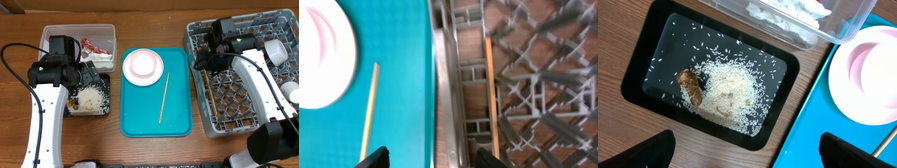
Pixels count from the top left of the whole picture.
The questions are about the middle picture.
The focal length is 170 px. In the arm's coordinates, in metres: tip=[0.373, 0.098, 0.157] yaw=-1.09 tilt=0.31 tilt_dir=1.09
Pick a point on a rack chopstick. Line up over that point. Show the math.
Rack chopstick: pixel (491, 94)
Going straight down, the gripper lands at: (442, 122)
Offset right in the image ≈ 0.053 m
Offset up in the image ≈ 0.011 m
Image right, in the arm's axes = (cos(yaw), sin(yaw)) = (cos(-1.09), sin(-1.09)) = (0.462, -0.887)
Image up, in the arm's axes = (-sin(yaw), cos(yaw)) = (0.887, 0.462)
Move = offset right × image right + offset up × image up = 0.053 × (0.462, -0.887) + 0.011 × (0.887, 0.462) = (0.034, -0.042) m
Goal = tip + move = (0.373, 0.098) + (0.034, -0.042) = (0.407, 0.056) m
Length of the move = √(0.034² + (-0.042)²) = 0.054 m
Lined up before the move (within 0.02 m)? 0.054 ≥ 0.02, so no
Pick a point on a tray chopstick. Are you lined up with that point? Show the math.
Tray chopstick: pixel (370, 110)
Going straight down, the gripper lands at: (442, 122)
Offset right in the image ≈ -0.127 m
Offset up in the image ≈ -0.024 m (measured in the arm's xy plane; from this camera angle, the point appears above the landing spot)
Image right, in the arm's axes = (cos(yaw), sin(yaw)) = (cos(-1.09), sin(-1.09)) = (0.462, -0.887)
Image up, in the arm's axes = (-sin(yaw), cos(yaw)) = (0.887, 0.462)
Move = offset right × image right + offset up × image up = -0.127 × (0.462, -0.887) + (-0.024) × (0.887, 0.462) = (-0.080, 0.102) m
Goal = tip + move = (0.373, 0.098) + (-0.080, 0.102) = (0.293, 0.200) m
Length of the move = √((-0.080)² + 0.102²) = 0.130 m
Lined up (within 0.02 m)? 0.130 ≥ 0.02, so no
